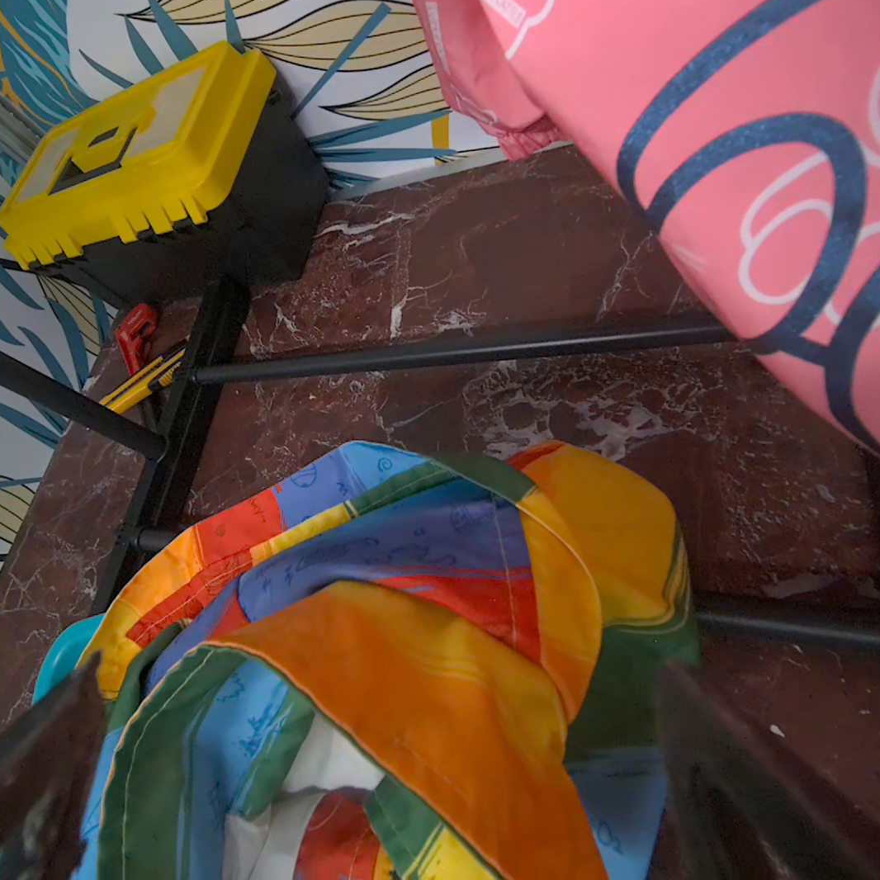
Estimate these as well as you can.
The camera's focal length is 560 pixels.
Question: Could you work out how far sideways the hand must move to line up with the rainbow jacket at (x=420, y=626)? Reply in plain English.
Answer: My estimate is 1.2 cm to the right.

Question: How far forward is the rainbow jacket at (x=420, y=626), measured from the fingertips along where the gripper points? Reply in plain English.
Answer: That'd be 5.5 cm.

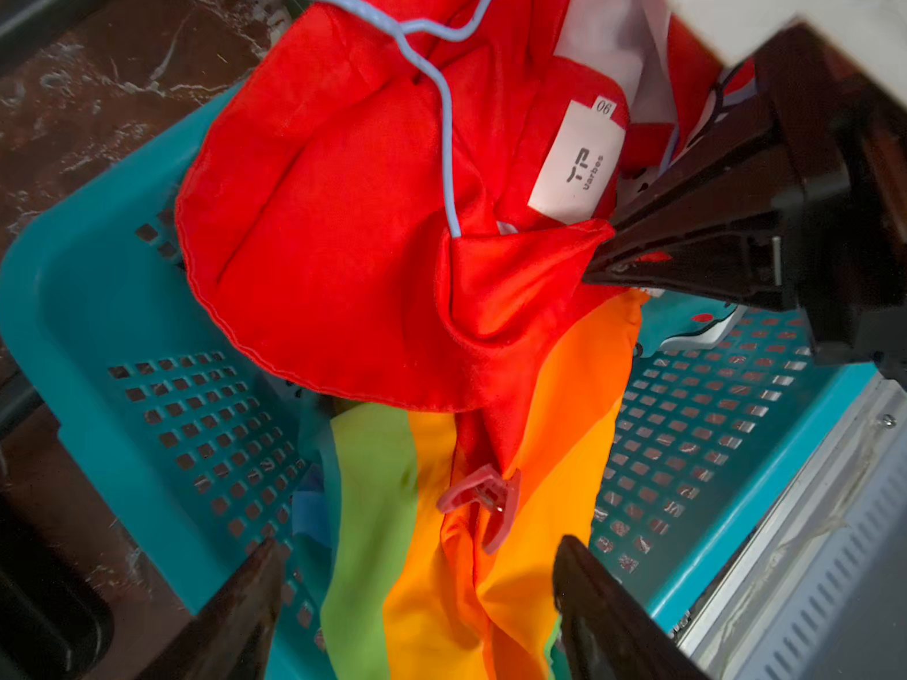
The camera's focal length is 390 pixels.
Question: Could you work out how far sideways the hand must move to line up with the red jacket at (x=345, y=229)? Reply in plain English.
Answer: My estimate is 3.1 cm to the left.

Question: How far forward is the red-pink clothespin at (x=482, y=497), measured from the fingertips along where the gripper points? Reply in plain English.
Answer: That'd be 4.6 cm.

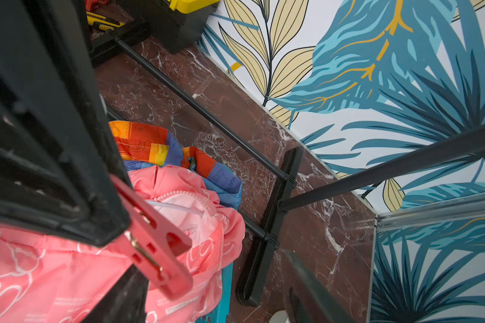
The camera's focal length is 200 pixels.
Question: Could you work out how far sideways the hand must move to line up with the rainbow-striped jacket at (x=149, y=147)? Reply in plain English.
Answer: My estimate is 10.3 cm to the left.

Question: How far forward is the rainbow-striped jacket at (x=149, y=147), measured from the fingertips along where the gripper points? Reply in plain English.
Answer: That'd be 20.5 cm.

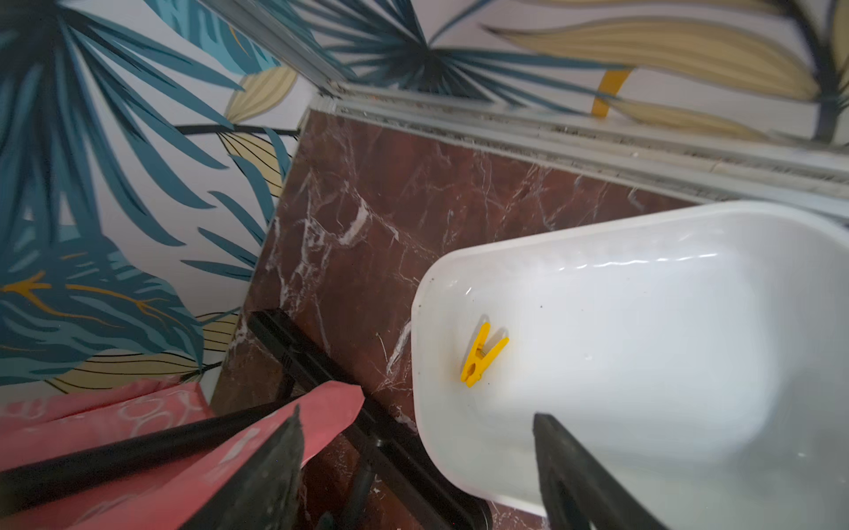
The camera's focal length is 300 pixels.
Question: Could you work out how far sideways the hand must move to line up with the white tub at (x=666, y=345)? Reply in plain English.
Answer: My estimate is 17.1 cm to the right.

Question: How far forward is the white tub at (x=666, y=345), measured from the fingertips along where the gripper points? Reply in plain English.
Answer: That'd be 9.9 cm.

